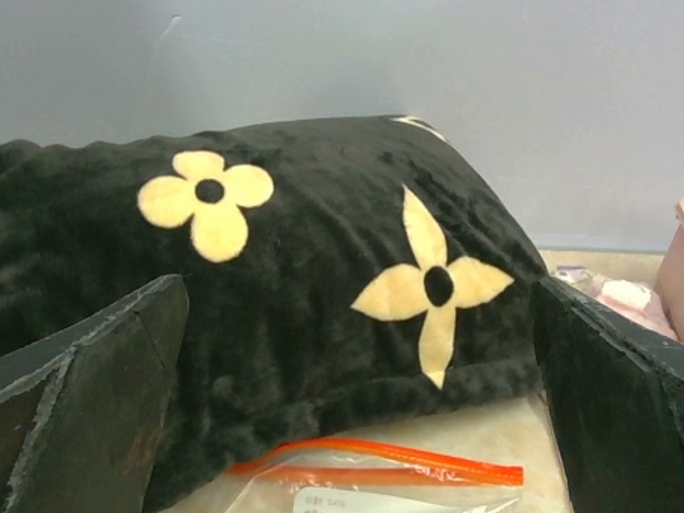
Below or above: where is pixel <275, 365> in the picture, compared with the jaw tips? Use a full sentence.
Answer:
In the picture, pixel <275, 365> is below the jaw tips.
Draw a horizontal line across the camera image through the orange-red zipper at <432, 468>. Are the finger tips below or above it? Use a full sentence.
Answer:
In the camera image, the finger tips are above the orange-red zipper at <432, 468>.
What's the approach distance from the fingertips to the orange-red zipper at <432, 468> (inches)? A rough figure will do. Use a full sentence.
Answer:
Measured along the approach axis, the fingertips are short of the orange-red zipper at <432, 468> by 2 in.
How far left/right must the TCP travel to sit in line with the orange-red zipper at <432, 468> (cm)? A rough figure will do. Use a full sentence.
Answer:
To be in line with the orange-red zipper at <432, 468>, the fingertips should slide 5 cm to the right.
